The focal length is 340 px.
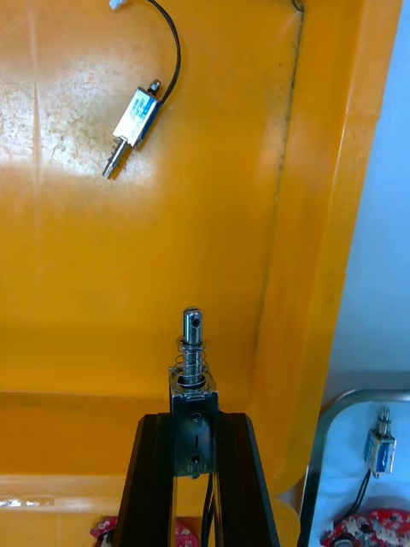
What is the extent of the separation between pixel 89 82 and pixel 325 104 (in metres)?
0.133

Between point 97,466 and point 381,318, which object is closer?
point 97,466

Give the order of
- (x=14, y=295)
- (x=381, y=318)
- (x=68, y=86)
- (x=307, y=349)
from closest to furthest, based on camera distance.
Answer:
(x=307, y=349), (x=68, y=86), (x=14, y=295), (x=381, y=318)

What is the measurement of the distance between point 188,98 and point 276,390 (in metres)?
0.185

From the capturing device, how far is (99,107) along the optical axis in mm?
199

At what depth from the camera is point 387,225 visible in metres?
0.231

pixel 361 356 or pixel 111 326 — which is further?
pixel 361 356

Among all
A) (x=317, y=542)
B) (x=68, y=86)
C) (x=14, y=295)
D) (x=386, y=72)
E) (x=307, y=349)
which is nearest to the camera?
(x=386, y=72)

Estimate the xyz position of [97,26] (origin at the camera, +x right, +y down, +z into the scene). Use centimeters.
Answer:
(-5.6, -13.5, 18.8)

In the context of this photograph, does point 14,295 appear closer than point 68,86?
No

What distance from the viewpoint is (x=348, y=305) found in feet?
0.802

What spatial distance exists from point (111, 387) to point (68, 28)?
0.232 metres

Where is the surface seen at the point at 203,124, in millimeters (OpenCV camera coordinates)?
(4, -86, 205)

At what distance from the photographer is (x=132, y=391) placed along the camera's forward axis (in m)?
0.248

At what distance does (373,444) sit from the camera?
263mm

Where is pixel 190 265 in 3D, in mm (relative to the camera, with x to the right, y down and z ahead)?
(-5, 0, 227)

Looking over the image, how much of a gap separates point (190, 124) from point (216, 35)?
5.1cm

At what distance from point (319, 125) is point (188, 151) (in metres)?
0.078

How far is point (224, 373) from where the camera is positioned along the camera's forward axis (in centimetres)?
24.9

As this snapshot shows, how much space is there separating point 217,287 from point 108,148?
0.373ft

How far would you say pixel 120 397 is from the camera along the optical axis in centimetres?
24.8

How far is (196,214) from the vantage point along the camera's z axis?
0.716ft

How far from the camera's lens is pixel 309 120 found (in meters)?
0.181
